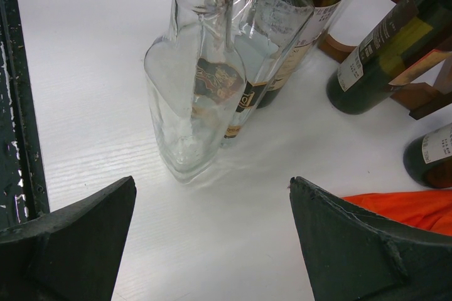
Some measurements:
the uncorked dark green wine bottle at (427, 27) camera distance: 24.5 cm
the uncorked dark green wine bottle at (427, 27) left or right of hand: right
